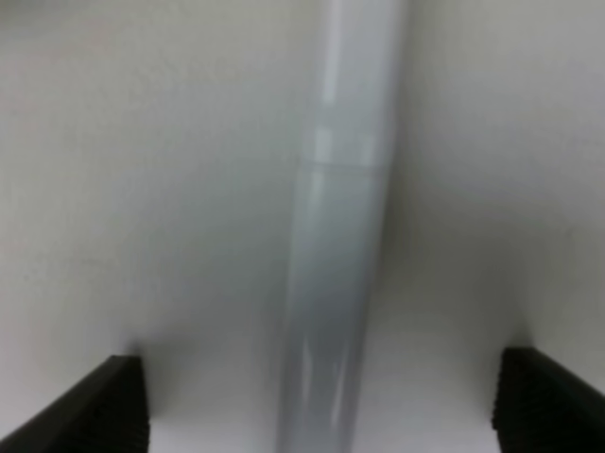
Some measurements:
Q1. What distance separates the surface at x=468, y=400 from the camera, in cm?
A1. It's about 11.9 cm away.

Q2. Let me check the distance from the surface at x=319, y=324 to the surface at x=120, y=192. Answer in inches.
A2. It's about 1.8 in.

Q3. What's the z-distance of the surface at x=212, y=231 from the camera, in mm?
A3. 109 mm or so.

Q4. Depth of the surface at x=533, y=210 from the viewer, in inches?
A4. It's about 4.1 in away.

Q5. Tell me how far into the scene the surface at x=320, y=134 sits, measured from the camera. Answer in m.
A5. About 0.101 m.

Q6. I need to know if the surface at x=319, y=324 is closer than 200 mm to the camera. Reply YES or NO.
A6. YES

